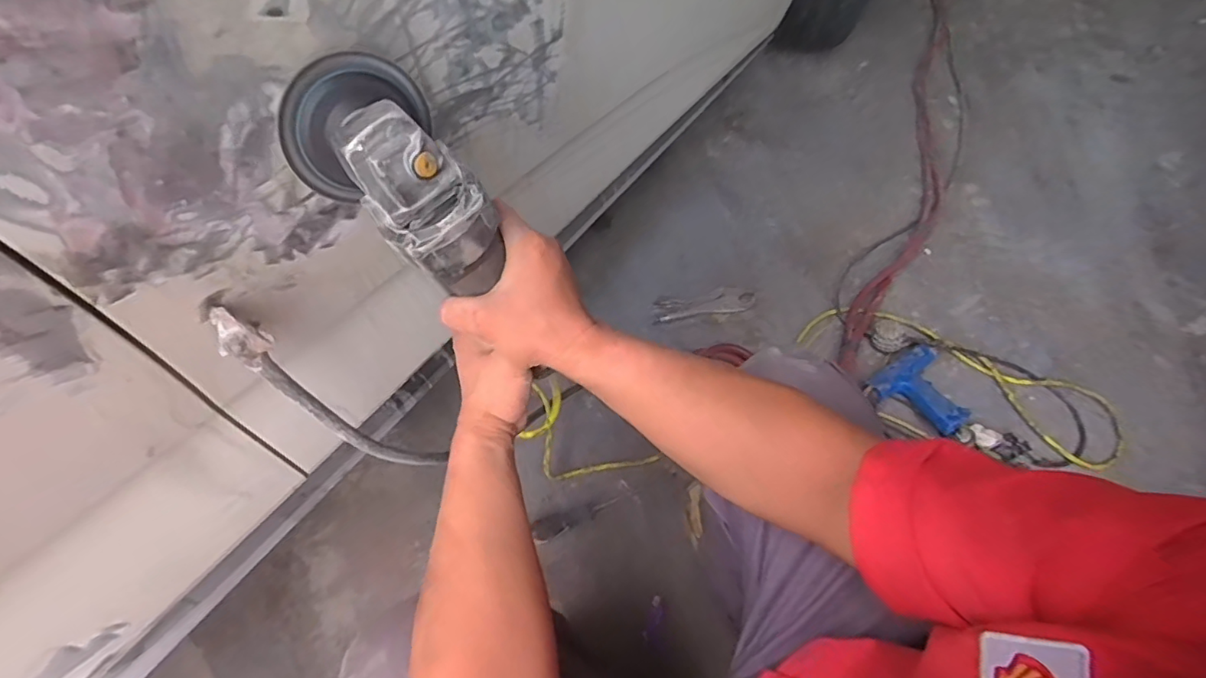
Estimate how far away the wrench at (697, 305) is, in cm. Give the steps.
Edges: (652, 311), (756, 297)
Physical size across the line of sight ≈ 20.6 cm
Apparent size = sqrt((756 - 652)^2 + (311 - 297)^2) = 105 px
Focal length ≈ 540 px
Distance from the camera = focal length * physical size / apparent size = 540 * 20.6 / 105 = 105.9 cm
